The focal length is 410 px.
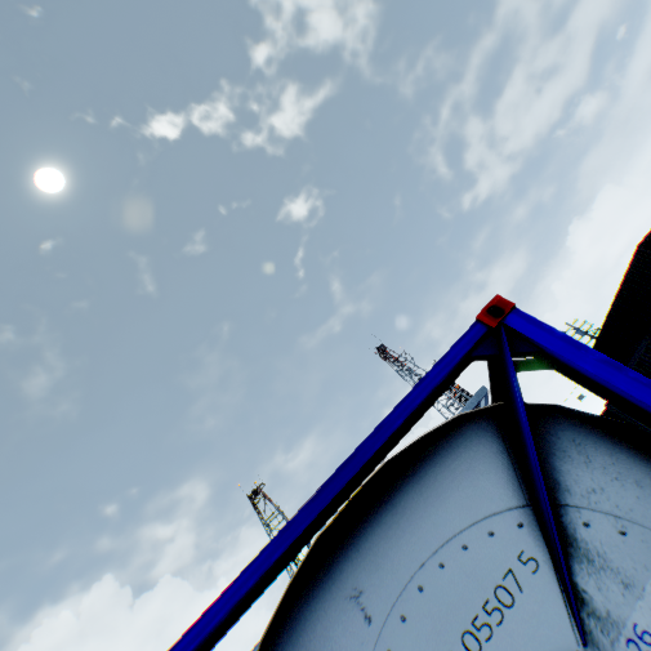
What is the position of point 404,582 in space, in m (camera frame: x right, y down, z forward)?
(0.37, 1.20, 2.04)

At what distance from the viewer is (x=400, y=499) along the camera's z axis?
7.56ft

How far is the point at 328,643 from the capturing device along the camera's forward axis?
6.69 ft

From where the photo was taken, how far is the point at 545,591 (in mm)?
1823

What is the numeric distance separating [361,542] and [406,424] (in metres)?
0.64

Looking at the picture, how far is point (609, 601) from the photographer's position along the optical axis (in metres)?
1.75

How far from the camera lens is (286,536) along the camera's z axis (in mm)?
2199

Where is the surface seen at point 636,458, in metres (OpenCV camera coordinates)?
(1.55, 0.66, 2.11)

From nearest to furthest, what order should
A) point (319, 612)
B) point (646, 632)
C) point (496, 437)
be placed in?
point (646, 632) < point (319, 612) < point (496, 437)

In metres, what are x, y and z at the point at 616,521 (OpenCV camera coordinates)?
(1.31, 0.88, 1.93)

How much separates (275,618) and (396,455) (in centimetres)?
103

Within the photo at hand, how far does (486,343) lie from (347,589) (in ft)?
4.96

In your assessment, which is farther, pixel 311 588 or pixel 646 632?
pixel 311 588

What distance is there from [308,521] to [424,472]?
68 centimetres

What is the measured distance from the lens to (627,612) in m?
1.72

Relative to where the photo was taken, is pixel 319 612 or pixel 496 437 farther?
pixel 496 437

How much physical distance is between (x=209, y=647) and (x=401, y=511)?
3.76ft

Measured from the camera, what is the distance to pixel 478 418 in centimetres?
248

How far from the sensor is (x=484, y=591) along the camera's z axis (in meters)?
1.89

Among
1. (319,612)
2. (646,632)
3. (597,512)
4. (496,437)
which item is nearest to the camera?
(646,632)

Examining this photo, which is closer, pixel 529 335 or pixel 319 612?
pixel 319 612

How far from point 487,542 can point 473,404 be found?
4.59ft

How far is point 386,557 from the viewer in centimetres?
215
